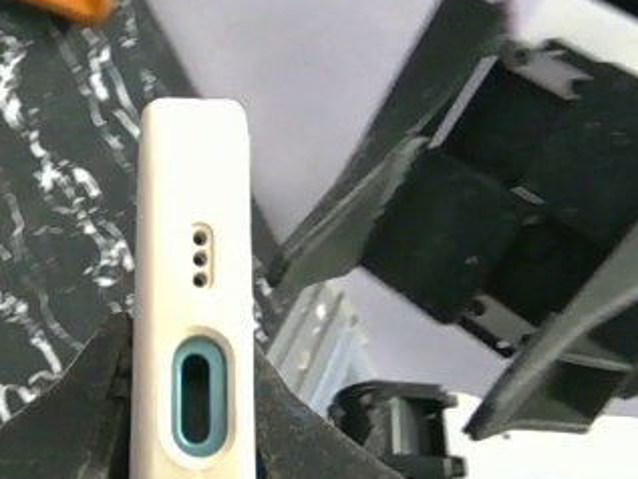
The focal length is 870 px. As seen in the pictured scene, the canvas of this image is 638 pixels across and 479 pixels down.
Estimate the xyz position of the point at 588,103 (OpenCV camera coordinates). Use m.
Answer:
(0.083, -0.043, 0.286)

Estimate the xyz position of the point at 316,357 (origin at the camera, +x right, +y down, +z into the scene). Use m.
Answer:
(-0.004, 0.105, 0.789)

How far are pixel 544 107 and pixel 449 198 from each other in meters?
0.042

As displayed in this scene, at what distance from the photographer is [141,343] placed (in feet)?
0.290

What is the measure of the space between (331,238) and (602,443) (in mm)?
362

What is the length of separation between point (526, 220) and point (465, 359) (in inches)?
23.44

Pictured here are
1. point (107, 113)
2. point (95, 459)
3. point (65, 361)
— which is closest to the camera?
point (95, 459)

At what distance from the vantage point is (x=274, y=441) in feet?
0.302

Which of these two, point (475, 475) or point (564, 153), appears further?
point (475, 475)

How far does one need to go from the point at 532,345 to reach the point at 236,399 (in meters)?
0.160

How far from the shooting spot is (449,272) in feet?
0.990

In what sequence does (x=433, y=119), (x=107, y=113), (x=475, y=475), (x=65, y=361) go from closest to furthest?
(x=433, y=119) → (x=65, y=361) → (x=475, y=475) → (x=107, y=113)

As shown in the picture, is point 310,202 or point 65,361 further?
point 310,202

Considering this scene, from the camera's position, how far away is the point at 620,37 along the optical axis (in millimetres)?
296

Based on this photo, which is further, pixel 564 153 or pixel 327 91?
pixel 327 91

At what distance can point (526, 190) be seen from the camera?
291 millimetres

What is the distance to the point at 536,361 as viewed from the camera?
0.233 m

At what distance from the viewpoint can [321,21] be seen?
74.5 cm

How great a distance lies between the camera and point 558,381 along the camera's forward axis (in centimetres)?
27.5

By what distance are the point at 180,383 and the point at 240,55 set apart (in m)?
0.710

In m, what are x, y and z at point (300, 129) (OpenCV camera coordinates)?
(-0.019, -0.099, 0.792)

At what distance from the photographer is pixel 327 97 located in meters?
0.774

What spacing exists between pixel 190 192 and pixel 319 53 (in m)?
0.680
